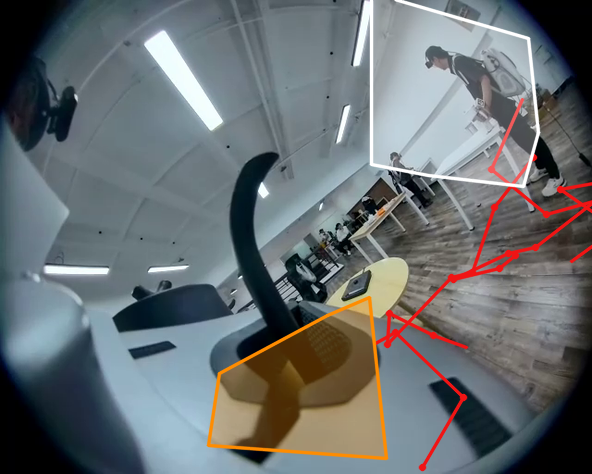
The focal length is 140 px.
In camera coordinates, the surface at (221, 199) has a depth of 3.54 meters.
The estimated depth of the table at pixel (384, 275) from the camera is 0.65 meters.
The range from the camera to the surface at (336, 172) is 4.46 meters.
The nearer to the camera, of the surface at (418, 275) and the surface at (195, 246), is the surface at (418, 275).
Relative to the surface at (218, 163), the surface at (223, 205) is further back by 1.19 meters.
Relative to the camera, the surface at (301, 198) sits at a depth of 4.45 meters.
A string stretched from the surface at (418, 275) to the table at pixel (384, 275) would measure 1.14 meters.
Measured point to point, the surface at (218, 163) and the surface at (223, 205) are 1.45 meters apart.
